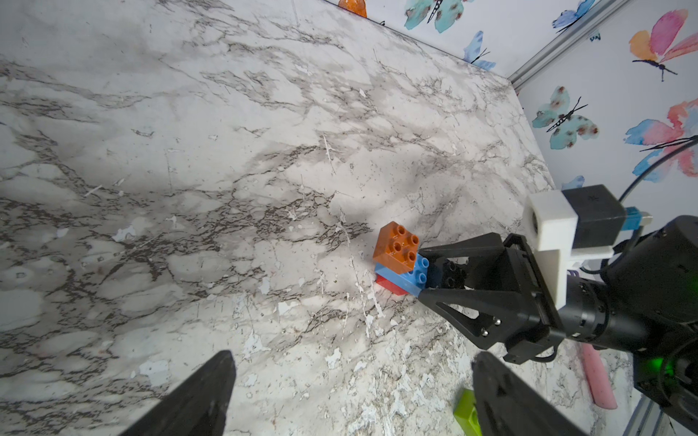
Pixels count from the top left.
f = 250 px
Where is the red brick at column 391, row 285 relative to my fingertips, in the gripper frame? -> right 4.0cm, then down 8.1cm, then forward 13.5cm
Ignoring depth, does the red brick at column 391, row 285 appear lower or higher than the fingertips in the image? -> higher
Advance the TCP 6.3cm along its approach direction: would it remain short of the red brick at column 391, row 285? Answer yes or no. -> yes
